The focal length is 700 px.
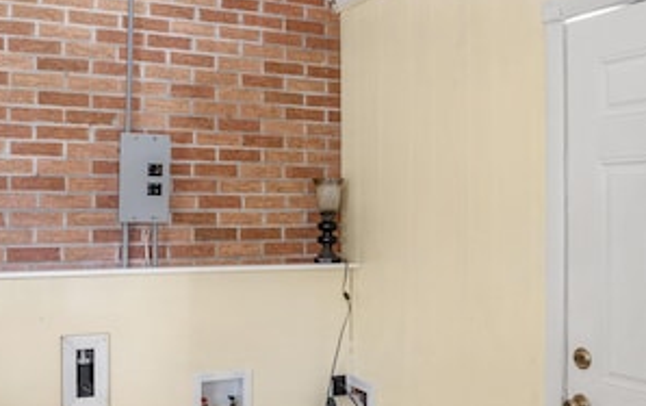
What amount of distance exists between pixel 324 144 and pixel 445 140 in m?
0.82

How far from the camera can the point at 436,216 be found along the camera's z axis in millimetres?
2790

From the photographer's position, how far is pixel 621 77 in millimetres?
2077

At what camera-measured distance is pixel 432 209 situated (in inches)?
111

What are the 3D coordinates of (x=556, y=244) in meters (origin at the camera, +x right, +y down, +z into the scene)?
(0.72, 0.13, 2.23)

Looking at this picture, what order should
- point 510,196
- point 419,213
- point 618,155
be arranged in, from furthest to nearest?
point 419,213
point 510,196
point 618,155

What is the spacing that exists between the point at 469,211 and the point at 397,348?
739 mm

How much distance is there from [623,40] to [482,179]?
2.21 feet

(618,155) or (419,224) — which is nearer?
(618,155)

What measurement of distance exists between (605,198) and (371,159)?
129 cm

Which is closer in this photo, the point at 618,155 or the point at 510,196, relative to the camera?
the point at 618,155

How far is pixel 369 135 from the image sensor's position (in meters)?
3.25

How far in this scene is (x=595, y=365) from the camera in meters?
2.12

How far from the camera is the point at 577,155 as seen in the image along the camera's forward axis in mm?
2184

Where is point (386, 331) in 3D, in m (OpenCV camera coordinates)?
(0.28, 0.56, 3.08)

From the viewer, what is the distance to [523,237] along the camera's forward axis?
238cm

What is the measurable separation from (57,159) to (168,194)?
1.54 ft

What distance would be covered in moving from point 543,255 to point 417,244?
2.24ft

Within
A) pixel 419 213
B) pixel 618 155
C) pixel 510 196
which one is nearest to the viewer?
pixel 618 155

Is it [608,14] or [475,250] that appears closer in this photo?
[608,14]

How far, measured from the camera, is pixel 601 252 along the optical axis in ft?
6.90

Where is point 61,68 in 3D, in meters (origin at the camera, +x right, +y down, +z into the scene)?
(-1.08, -0.55, 2.85)

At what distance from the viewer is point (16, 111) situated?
2.76 m
